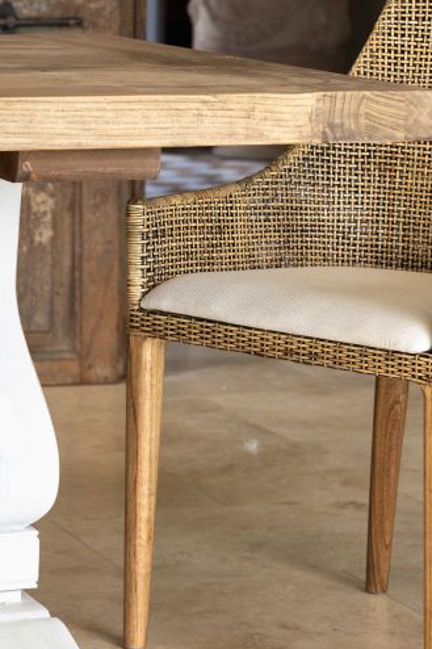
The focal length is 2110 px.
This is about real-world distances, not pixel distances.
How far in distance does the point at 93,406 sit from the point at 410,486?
79 centimetres

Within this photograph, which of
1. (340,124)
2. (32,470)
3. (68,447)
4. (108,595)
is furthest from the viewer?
(68,447)

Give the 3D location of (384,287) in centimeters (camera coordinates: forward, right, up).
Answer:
(269, 21, 5)

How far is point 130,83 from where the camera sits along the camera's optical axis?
2104mm

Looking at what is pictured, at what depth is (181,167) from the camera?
7526mm

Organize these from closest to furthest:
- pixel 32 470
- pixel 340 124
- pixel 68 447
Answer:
pixel 340 124 < pixel 32 470 < pixel 68 447

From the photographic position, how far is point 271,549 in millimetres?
3187

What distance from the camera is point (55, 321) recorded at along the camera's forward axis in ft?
14.0

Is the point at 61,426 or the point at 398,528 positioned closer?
the point at 398,528

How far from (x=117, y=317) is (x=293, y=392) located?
0.39 m

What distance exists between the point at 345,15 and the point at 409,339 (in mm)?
5624

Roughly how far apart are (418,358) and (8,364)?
483mm

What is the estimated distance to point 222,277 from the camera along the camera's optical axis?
2.67 meters

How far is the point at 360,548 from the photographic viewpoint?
3211 mm

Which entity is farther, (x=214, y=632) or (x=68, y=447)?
(x=68, y=447)

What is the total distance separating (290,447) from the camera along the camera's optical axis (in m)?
3.82

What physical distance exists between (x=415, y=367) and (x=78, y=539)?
3.10 feet

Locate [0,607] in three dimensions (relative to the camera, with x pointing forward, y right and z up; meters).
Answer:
(2.55, -0.26, -0.34)

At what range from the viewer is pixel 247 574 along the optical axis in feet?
10.0

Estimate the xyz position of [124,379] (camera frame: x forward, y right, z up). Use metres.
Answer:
(4.40, -0.19, -0.11)

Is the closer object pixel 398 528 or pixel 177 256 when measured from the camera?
pixel 177 256

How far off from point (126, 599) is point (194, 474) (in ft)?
2.94

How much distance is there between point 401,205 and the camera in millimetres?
2918
